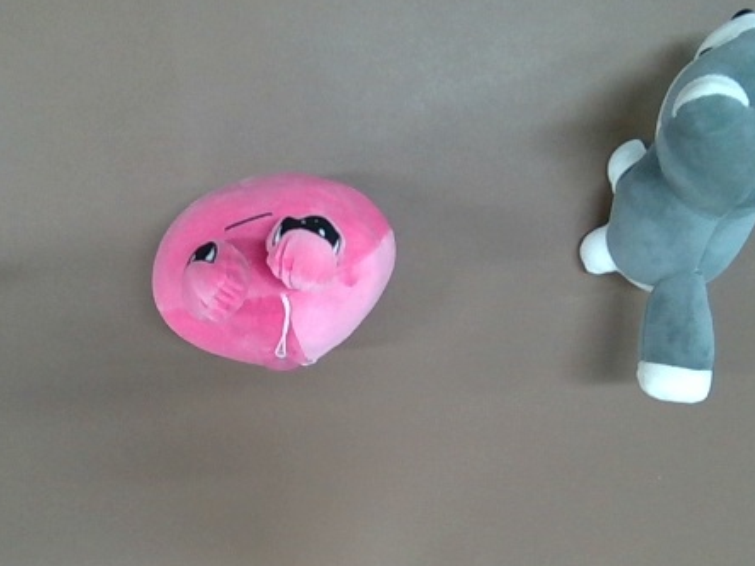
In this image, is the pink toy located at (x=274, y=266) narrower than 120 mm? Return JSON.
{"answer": false}
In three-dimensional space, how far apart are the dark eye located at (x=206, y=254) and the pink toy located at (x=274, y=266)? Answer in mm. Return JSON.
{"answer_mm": 44}
